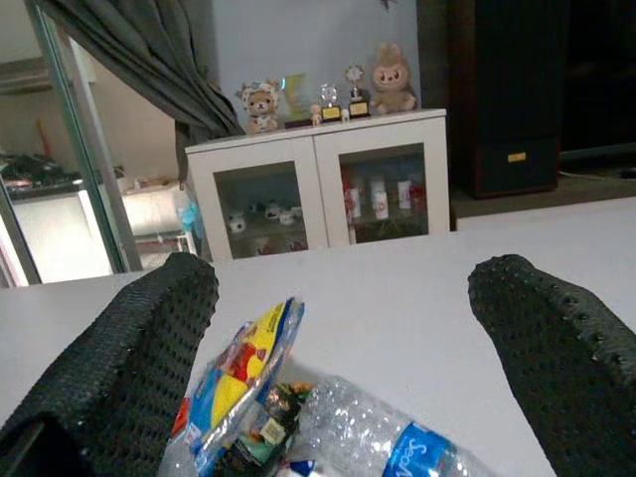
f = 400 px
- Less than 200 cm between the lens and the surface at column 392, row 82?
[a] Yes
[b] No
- a
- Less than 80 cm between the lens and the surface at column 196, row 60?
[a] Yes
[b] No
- b
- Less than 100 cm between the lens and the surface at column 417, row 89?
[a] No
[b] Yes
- a
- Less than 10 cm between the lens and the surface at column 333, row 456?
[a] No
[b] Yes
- a
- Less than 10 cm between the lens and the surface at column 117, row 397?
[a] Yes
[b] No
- a
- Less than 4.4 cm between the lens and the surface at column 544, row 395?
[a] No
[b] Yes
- a
